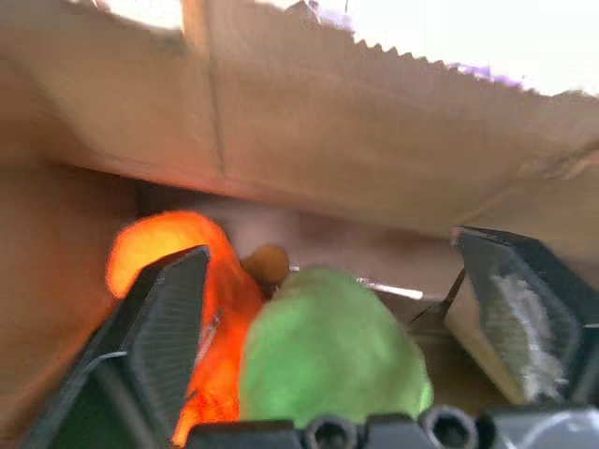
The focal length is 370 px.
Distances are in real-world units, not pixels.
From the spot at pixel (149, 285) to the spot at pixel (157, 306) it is 0.005 m.
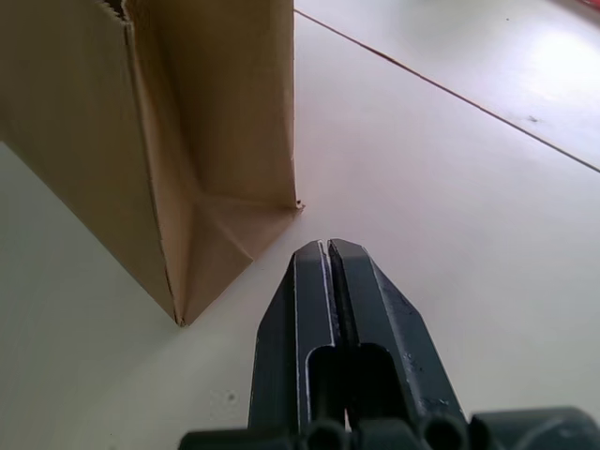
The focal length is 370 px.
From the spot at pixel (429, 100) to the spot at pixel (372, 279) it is 0.207 m.
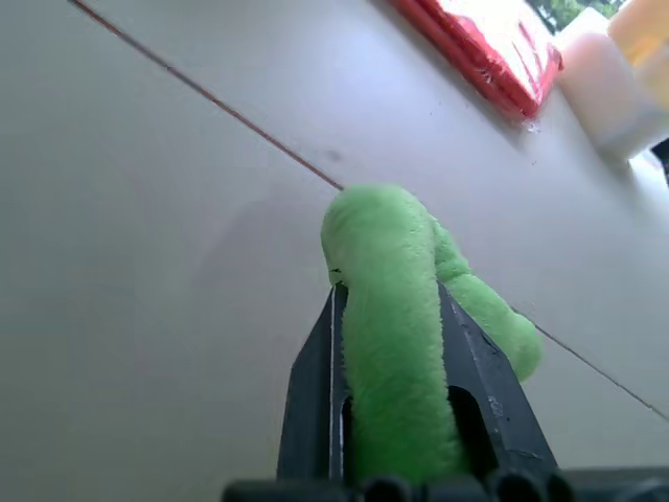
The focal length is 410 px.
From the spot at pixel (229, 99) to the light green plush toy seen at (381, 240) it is 0.119 m.
